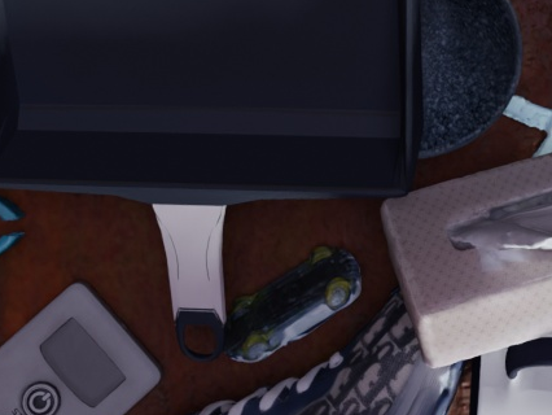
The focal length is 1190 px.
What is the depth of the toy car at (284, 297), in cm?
67.2
